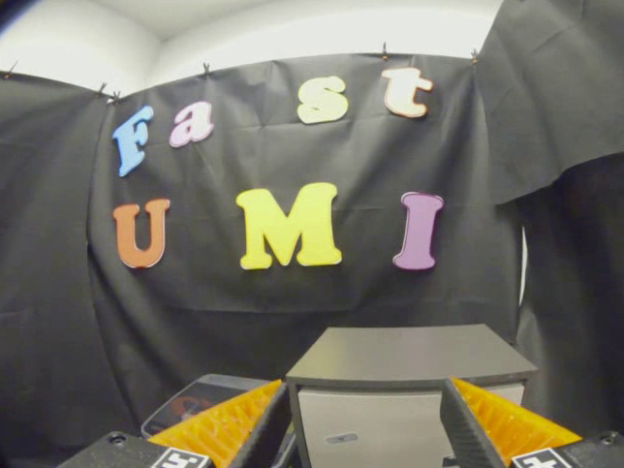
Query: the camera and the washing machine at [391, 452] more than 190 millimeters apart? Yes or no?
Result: Yes
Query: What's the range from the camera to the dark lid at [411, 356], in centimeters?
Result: 46.0 centimeters
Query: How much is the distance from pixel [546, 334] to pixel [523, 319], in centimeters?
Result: 12.0 centimeters
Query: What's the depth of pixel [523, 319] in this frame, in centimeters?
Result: 78.6 centimeters
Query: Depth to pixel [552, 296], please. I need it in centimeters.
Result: 66.3 centimeters
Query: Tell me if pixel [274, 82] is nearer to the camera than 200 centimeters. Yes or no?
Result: Yes
